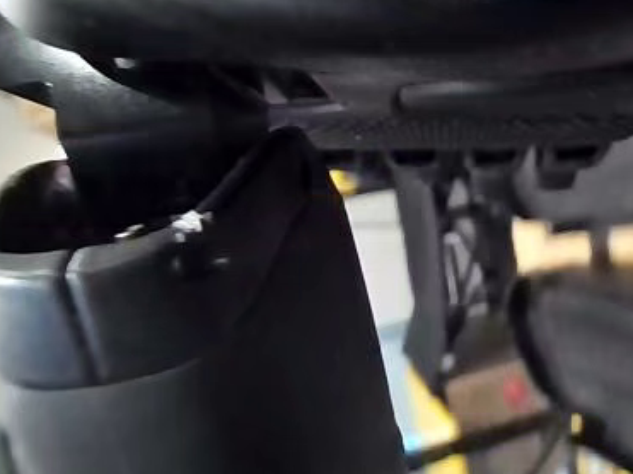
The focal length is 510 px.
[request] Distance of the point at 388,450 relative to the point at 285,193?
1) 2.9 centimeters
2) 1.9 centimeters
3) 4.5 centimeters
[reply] 3)
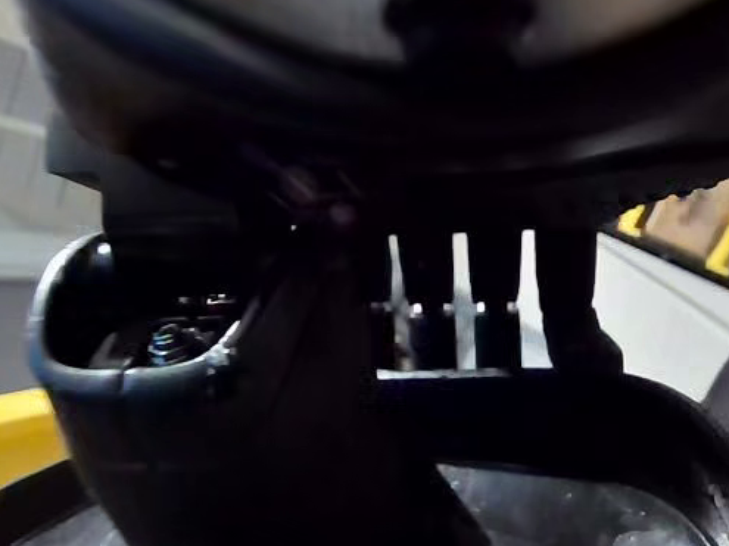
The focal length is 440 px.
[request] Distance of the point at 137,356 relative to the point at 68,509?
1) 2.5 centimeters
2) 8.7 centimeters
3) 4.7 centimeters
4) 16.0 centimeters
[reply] 4)
